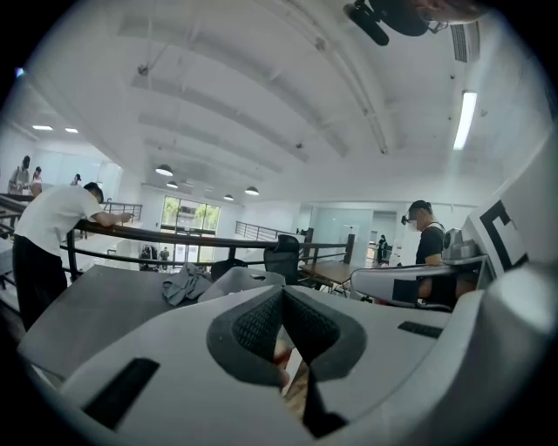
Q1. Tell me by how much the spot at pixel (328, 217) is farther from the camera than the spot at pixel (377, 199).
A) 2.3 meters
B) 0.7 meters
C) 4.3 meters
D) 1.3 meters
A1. A

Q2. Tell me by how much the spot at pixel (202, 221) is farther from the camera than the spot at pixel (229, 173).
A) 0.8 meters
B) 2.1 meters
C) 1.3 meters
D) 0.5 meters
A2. A

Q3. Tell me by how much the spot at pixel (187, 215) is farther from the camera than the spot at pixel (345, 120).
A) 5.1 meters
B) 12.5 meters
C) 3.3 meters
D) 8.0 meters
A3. C

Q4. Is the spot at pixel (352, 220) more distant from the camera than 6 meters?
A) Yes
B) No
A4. B

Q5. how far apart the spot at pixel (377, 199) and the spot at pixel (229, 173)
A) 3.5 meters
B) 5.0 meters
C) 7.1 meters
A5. B

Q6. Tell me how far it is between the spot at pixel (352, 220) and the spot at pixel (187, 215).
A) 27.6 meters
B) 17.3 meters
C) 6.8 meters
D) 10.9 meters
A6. C

